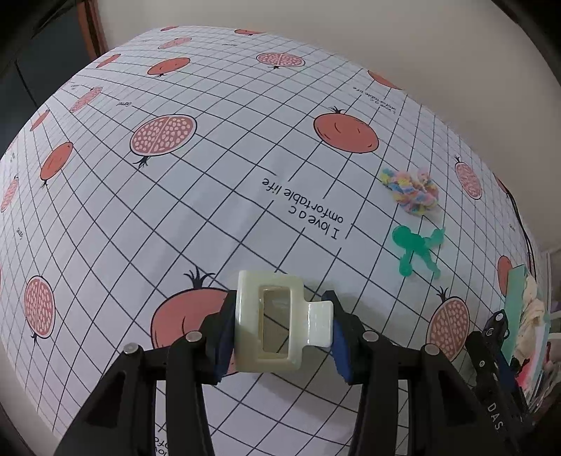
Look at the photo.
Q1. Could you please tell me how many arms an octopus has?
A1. An octopus has eight arms.

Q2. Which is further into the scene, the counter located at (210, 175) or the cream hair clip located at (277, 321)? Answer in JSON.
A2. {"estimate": "counter"}

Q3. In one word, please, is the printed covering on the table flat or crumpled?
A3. Flat

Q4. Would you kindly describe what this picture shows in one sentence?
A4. A black gripper is positioned around a cream, square-framed object on a table covered with a white grid cloth printed with red fruit, with a pastel scrunchie and a green item nearby.

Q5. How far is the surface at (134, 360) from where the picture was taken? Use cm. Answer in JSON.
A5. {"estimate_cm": 5.5}

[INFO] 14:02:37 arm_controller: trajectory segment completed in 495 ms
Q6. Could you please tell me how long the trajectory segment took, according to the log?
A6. The trajectory segment took 495 ms.

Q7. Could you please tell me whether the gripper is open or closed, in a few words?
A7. Partly open, around an object

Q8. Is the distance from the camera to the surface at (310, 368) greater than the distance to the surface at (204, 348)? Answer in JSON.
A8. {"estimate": true}

